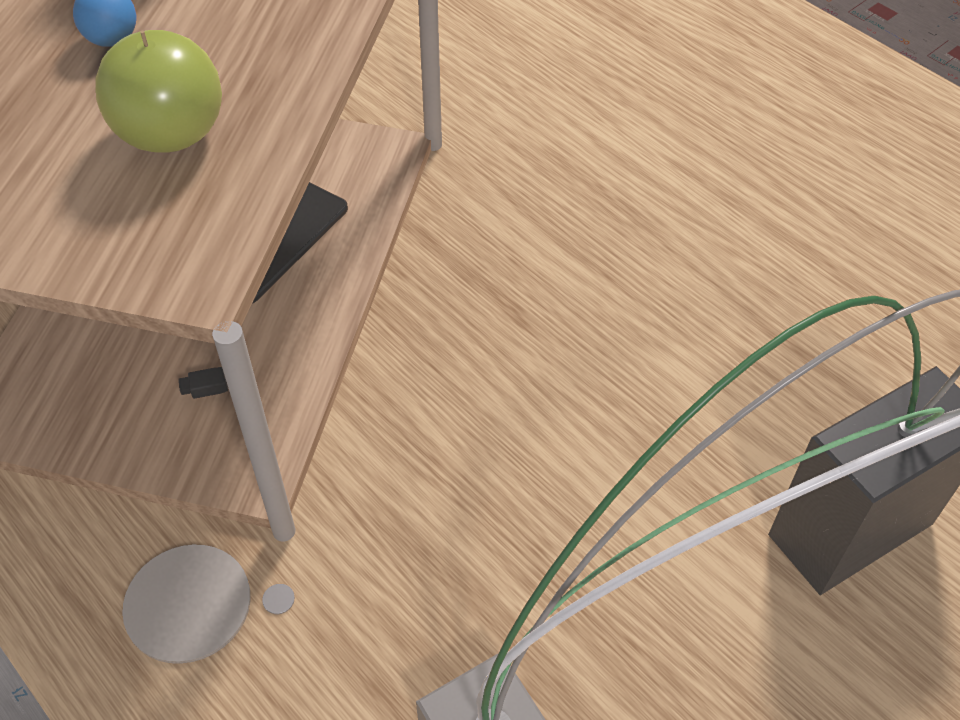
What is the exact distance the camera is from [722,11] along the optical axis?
1.227m

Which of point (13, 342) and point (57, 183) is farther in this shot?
point (13, 342)

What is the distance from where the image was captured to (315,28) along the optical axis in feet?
2.679

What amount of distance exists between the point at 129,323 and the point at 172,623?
0.803 feet

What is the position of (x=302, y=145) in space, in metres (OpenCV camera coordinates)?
(-0.118, -0.143, 0.741)

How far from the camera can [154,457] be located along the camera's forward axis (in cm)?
86.0

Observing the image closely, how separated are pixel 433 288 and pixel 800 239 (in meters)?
0.341

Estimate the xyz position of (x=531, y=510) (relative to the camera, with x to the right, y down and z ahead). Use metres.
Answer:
(0.039, 0.115, 0.849)

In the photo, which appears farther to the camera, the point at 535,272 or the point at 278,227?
the point at 535,272

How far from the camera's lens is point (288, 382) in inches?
35.59

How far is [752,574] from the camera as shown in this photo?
0.818m

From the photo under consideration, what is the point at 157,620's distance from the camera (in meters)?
0.790

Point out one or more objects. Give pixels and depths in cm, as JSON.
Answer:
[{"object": "coaster", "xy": [186, 604], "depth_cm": 79.7}]

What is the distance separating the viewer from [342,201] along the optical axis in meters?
1.017

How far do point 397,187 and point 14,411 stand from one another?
389 millimetres

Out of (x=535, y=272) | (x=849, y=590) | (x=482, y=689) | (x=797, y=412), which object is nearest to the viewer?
(x=482, y=689)

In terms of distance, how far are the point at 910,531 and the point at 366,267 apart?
19.42 inches

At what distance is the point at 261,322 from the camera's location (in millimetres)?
942
